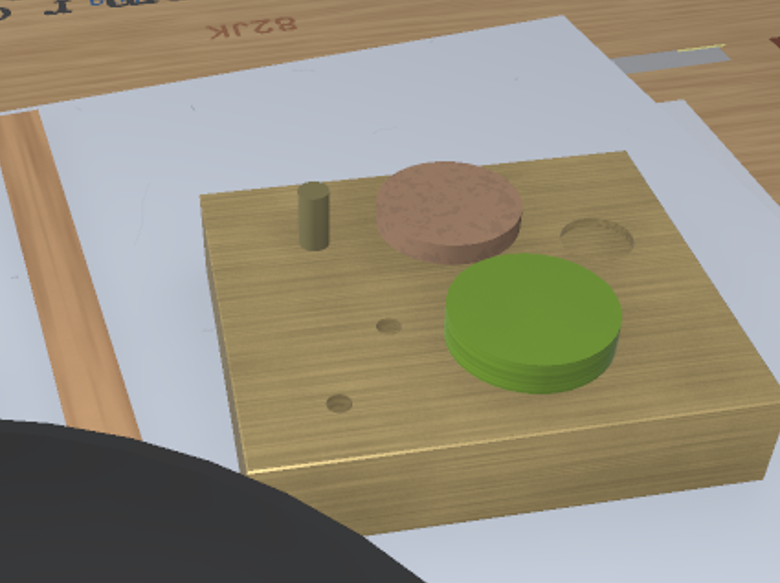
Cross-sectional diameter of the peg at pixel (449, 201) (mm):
42
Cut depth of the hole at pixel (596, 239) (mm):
3
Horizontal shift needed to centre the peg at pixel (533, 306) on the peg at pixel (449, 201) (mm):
54
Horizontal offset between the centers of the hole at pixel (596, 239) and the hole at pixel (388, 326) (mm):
72
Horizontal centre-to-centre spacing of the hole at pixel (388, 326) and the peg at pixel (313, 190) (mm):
42
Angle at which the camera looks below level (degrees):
39
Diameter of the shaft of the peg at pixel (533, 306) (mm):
45
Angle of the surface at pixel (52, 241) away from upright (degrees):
90
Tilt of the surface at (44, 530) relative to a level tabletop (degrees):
64
